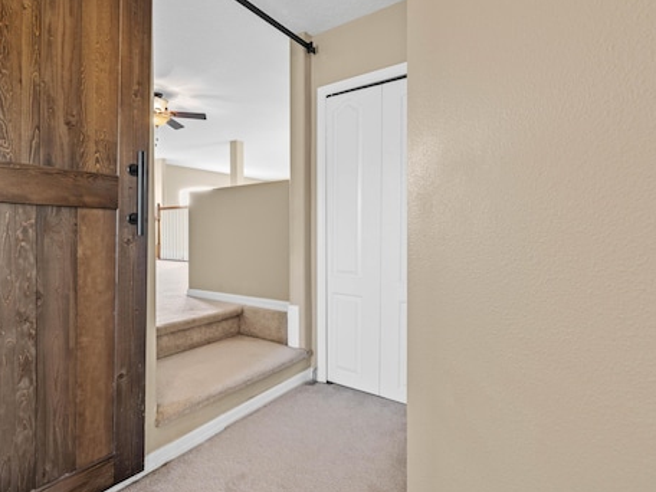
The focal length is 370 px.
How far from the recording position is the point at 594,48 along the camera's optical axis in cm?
70

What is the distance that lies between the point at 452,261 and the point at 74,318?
4.22 ft

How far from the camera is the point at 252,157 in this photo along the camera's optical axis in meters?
8.10

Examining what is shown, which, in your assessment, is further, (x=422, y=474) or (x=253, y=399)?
(x=253, y=399)

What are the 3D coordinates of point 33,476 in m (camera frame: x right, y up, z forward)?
(-0.98, -0.77, 1.16)

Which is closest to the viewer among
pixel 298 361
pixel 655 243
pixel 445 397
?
pixel 655 243

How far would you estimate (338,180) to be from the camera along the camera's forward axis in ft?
8.09

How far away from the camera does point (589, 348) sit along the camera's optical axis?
72cm

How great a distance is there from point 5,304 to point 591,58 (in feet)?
5.38

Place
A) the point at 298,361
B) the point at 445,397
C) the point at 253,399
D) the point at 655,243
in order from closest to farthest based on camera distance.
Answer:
the point at 655,243
the point at 445,397
the point at 253,399
the point at 298,361

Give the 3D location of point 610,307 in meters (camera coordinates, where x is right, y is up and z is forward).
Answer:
(0.48, -0.10, 0.69)

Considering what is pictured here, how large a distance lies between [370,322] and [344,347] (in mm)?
271

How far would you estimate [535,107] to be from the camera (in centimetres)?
79

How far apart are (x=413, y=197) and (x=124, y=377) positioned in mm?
1282

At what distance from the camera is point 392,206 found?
2.29 metres

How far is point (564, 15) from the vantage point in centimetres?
74

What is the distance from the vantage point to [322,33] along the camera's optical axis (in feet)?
8.13

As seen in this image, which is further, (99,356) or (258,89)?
(258,89)

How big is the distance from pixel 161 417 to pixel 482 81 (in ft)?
5.68

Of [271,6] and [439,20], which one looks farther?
[271,6]

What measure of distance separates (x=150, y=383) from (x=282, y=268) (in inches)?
55.1

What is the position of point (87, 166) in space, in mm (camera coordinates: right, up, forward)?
(-887, 294, 1251)

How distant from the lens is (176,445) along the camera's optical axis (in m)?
1.65
